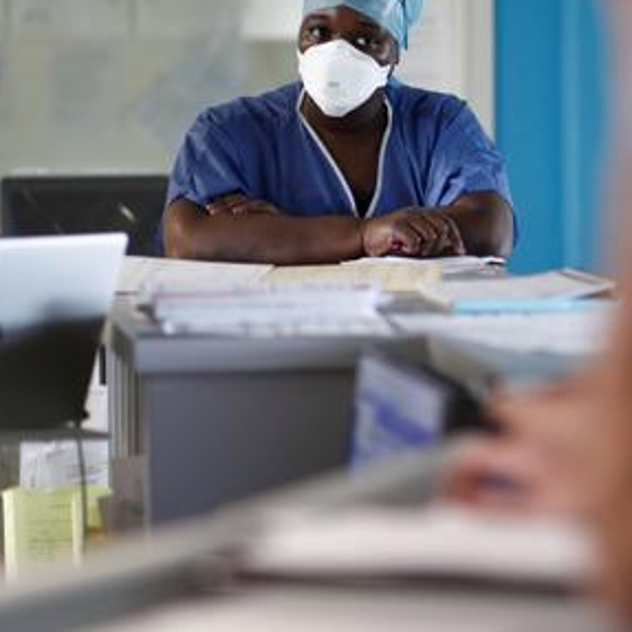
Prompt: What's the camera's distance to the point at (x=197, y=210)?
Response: About 450.7 centimetres from the camera.

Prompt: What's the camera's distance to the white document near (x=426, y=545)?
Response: About 248.2 centimetres from the camera.

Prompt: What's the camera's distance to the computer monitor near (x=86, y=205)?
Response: About 494.7 centimetres from the camera.

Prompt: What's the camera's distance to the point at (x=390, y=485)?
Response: About 261.9 centimetres from the camera.

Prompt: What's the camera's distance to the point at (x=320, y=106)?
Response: About 462.9 centimetres from the camera.

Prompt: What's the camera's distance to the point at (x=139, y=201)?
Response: About 500.6 centimetres from the camera.

